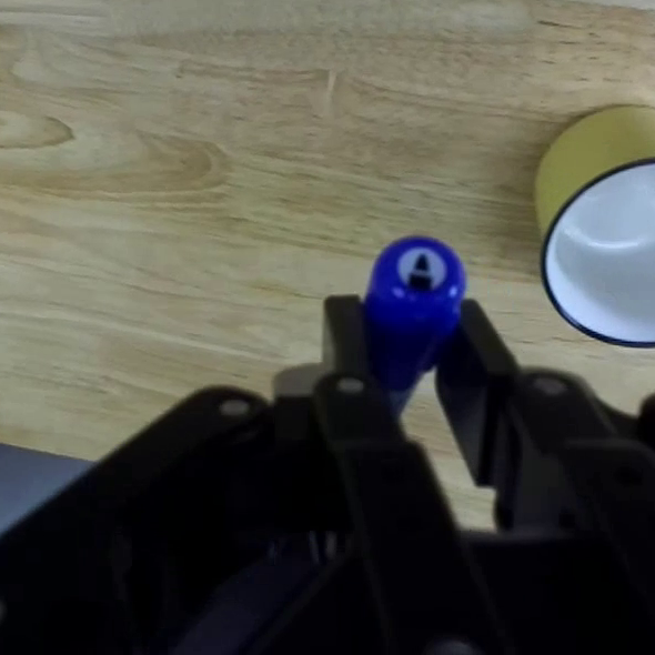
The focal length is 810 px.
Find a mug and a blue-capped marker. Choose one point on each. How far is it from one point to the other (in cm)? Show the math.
Mug: pixel (653, 220), depth ≈ 42.2 cm
Blue-capped marker: pixel (416, 279), depth ≈ 15.0 cm
Difference in the image plane ≈ 17.6 cm
Depth difference = 42.2 - 15.0 = 27.2 cm
Distance = √(difference in the image plane² + depth difference²) = √(17.6² + 27.2²) = 32.4 cm
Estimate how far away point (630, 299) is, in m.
0.41
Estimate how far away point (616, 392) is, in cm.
50.2
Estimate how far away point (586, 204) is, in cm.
42.6
